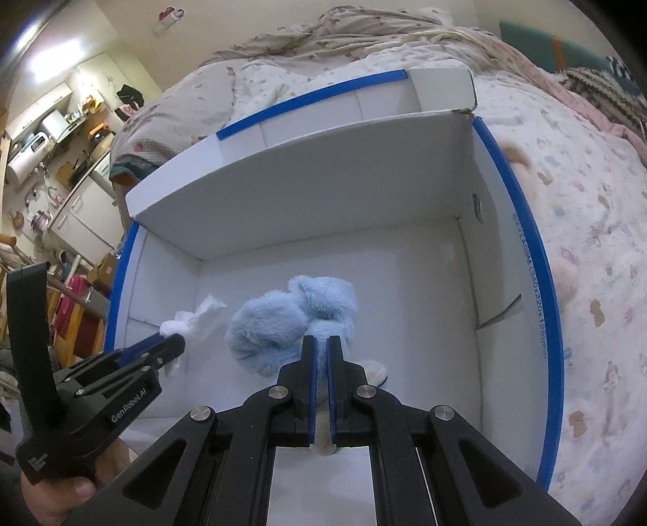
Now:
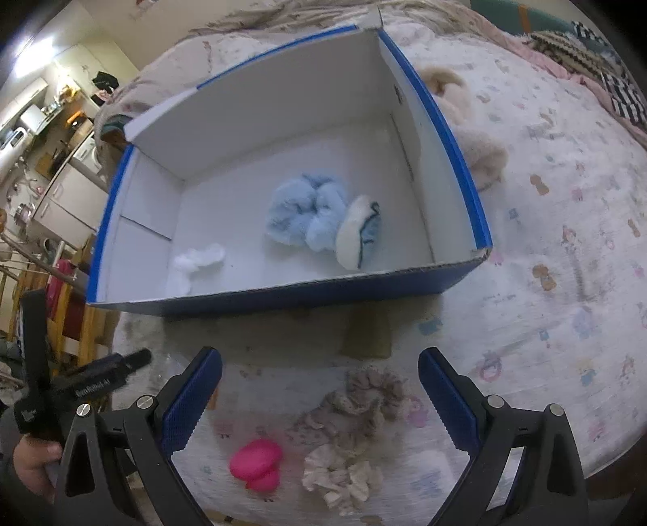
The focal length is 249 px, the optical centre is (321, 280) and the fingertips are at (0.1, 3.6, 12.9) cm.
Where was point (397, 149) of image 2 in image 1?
[463, 277]
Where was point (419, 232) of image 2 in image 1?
[472, 392]
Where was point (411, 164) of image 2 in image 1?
[479, 305]
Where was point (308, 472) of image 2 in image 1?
out of view
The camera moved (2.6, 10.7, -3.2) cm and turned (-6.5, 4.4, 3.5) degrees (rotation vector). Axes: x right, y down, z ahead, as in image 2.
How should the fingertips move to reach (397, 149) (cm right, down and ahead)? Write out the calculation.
In image 1: (463, 277)
Lens distortion: too large to triangulate
Depth by eye ≈ 23.1 cm
Right of the camera ≈ 8.1 cm
Down from the camera ≈ -14.0 cm
Offset = (right, down, depth) - fingertips = (8.1, -14.0, 23.1) - (0.1, 3.6, 12.9) = (8.0, -17.6, 10.2) cm
Between the fingers? no
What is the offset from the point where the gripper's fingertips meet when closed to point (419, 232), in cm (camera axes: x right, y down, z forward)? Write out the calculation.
In image 1: (472, 392)
Lens distortion: too large to triangulate
Depth by eye ≈ 20.8 cm
Right of the camera ≈ 8.8 cm
Down from the camera ≈ -4.3 cm
Offset = (right, down, depth) - fingertips = (8.8, -4.3, 20.8) - (0.1, 3.6, 12.9) = (8.7, -7.9, 7.9) cm
Between the fingers? no
